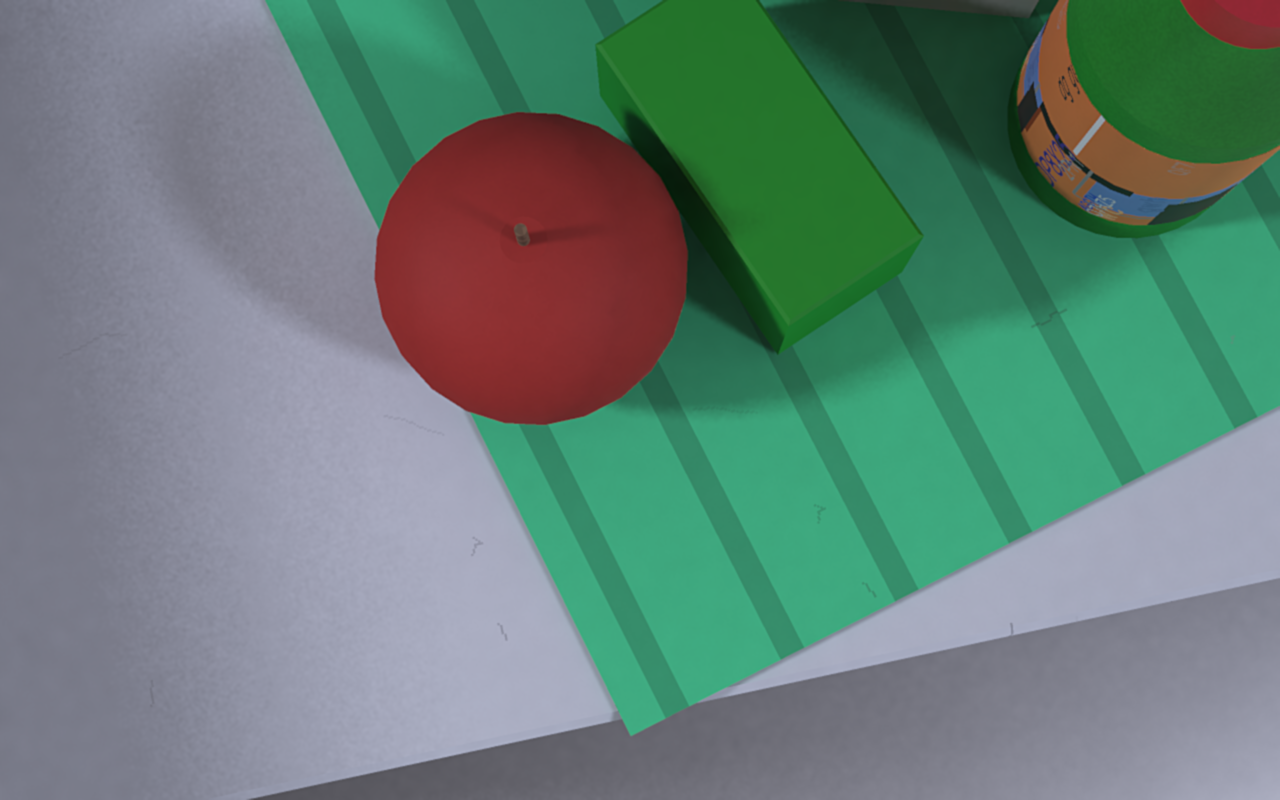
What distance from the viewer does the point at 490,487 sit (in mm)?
492

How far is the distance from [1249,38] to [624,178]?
0.418ft

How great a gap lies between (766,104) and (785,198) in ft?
0.07

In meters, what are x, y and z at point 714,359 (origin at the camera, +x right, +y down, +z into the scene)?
(0.017, -0.009, 0.494)

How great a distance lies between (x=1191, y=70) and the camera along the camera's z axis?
40.0 centimetres

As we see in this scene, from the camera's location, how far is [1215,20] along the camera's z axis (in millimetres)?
384

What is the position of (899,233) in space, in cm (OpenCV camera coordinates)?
(5.4, -3.5, 45.4)

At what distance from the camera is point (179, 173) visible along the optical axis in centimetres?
50.1

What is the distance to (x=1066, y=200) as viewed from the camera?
48.4cm

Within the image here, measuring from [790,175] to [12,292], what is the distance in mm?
181

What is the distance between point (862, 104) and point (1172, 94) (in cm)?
10.7

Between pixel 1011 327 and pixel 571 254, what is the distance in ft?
0.38

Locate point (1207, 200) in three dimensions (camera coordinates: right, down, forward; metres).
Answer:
(0.121, -0.042, 0.465)

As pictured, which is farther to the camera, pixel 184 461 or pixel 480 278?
pixel 184 461

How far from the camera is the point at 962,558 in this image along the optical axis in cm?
48.8

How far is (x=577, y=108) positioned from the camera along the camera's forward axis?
1.645 ft

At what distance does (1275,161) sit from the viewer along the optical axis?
19.63 inches

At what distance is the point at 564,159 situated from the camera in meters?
0.44

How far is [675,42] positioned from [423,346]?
0.08 m

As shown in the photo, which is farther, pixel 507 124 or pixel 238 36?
pixel 238 36

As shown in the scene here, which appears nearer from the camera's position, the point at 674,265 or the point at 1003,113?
the point at 674,265
